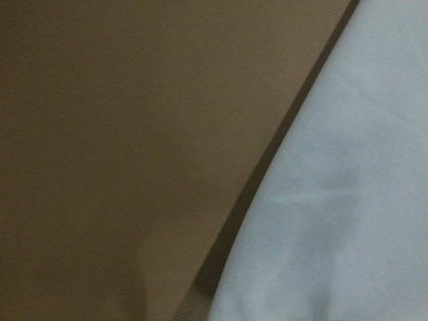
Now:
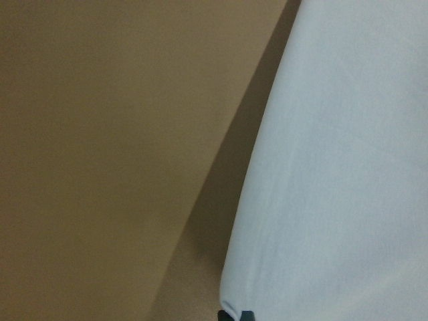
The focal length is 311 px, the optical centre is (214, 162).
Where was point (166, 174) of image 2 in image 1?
[197, 169]
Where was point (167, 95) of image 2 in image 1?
[208, 75]
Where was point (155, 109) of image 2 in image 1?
[192, 90]
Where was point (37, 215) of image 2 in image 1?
[42, 201]
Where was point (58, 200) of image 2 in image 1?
[68, 185]
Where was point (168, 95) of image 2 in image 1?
[208, 75]
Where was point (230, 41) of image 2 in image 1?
[287, 21]
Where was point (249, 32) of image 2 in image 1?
[310, 12]
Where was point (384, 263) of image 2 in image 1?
out of view
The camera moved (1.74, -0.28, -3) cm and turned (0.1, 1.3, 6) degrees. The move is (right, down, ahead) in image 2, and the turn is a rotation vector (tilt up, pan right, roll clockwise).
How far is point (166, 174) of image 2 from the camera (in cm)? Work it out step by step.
Match in image 1: (197, 169)
Lens distortion: small
With the camera's turn undone = (197, 169) rotated by (-0.1, -1.3, -6) degrees = (191, 172)
Disparity in x = 191 - 166 = 25 px
Pixels from centre = 191 - 214 = -23 px
Depth = (focal length · move right - pixels from centre · move ahead) / disparity = (311 · 1.74 - (-23) · (-3)) / 25 = (541.14 - 69) / 25 = 472.14 / 25 = 18.9 cm
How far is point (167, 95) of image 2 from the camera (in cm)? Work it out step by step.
Match in image 1: (208, 75)
Lens distortion: small
With the camera's turn undone = (208, 75) rotated by (-0.1, -1.3, -6) degrees = (192, 77)
Disparity in x = 192 - 167 = 25 px
Pixels from centre = 192 - 214 = -22 px
Depth = (focal length · move right - pixels from centre · move ahead) / disparity = (311 · 1.74 - (-22) · (-3)) / 25 = (541.14 - 66) / 25 = 475.14 / 25 = 19.0 cm
